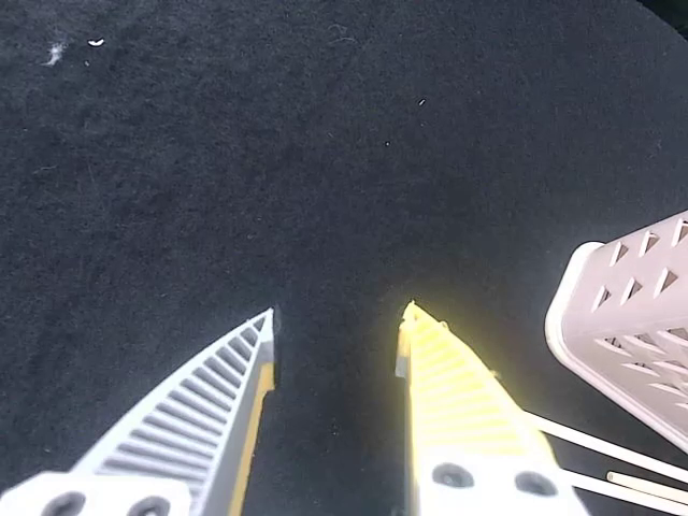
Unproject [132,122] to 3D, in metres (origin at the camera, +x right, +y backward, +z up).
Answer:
(-0.083, -0.206, 0.054)

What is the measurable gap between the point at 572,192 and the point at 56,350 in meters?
0.25

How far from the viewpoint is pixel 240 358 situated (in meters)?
0.10

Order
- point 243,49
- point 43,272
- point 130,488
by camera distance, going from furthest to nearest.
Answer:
point 243,49
point 43,272
point 130,488

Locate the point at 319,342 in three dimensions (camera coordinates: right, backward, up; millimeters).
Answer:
(-5, -202, -38)

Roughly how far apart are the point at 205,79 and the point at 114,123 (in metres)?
0.04

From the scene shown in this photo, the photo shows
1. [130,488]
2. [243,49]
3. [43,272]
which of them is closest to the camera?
[130,488]

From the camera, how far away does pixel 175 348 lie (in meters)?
0.19

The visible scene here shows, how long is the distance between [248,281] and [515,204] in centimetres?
13.9

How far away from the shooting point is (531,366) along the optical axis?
22.3 cm

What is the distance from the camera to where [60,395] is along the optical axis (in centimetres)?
17.3

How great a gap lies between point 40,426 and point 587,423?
22.3 centimetres

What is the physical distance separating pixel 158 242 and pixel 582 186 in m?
0.21

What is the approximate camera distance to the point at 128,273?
0.623 ft

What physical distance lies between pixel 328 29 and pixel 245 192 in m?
0.10

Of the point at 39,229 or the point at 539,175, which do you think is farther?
the point at 539,175

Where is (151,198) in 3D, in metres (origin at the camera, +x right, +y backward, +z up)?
(-0.074, -0.200, 0.021)

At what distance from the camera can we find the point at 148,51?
8.50 inches

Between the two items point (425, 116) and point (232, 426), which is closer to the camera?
point (232, 426)

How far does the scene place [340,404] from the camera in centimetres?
19.7

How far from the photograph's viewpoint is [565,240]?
0.25 m

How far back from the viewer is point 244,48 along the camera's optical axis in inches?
9.08

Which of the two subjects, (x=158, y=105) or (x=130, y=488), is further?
(x=158, y=105)
